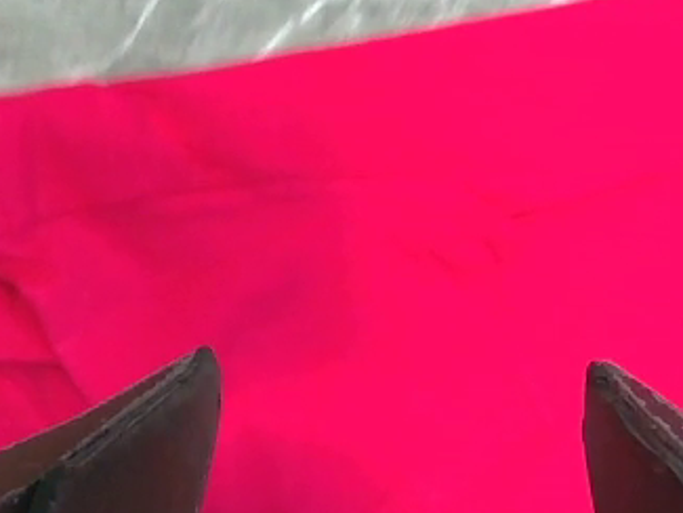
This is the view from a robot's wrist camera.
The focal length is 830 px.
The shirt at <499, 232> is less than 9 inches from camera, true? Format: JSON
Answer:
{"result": false}
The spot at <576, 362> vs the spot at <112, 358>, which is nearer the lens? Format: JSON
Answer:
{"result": "spot at <112, 358>"}
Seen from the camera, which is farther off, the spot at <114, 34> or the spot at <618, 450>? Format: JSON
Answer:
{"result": "spot at <114, 34>"}
